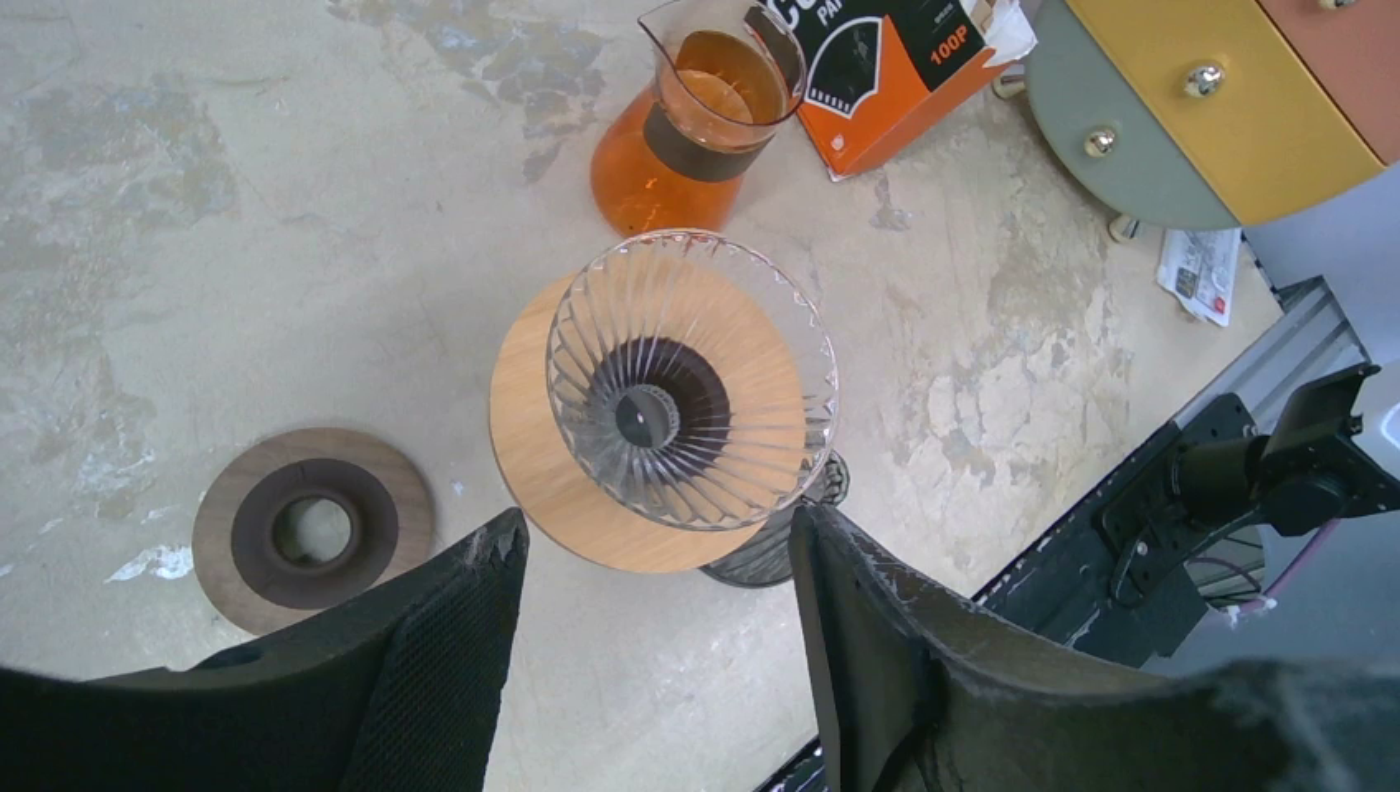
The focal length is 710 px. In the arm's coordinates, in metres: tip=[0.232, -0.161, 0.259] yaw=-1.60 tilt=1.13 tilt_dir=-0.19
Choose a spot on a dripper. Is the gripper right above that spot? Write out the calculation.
Dripper: pixel (690, 398)
Where the gripper would land: (586, 552)
Offset right in the picture ≈ 0.037 m
Offset up in the picture ≈ 0.059 m
Picture right, in the arm's axes = (cos(yaw), sin(yaw)) = (cos(-1.60), sin(-1.60)) = (-0.029, -1.000)
Picture up, in the arm's axes = (-sin(yaw), cos(yaw)) = (1.000, -0.029)
Move = offset right · picture right + offset up · picture up = 0.037 · (-0.029, -1.000) + 0.059 · (1.000, -0.029) = (0.058, -0.039) m
Target = tip + move = (0.232, -0.161) + (0.058, -0.039) = (0.290, -0.200) m
Distance to move = √(0.058² + (-0.039)²) = 0.070 m
Lined up (within 0.02 m)? 0.070 ≥ 0.02, so no
